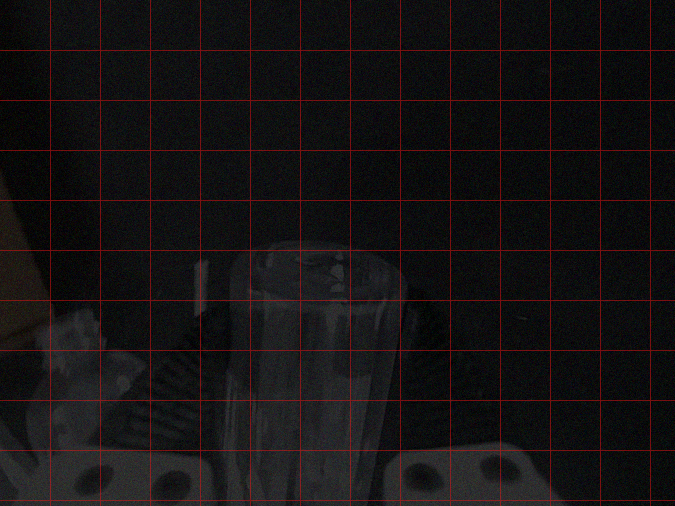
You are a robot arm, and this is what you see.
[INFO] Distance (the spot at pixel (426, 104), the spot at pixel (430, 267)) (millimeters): 53
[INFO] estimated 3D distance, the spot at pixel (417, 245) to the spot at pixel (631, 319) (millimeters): 72
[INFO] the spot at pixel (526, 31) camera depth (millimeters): 144
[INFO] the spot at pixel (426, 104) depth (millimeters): 152
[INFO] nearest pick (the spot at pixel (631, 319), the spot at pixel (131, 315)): spot at pixel (631, 319)
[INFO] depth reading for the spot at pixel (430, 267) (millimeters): 161
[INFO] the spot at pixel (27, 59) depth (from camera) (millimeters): 167
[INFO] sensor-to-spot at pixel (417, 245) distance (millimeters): 161
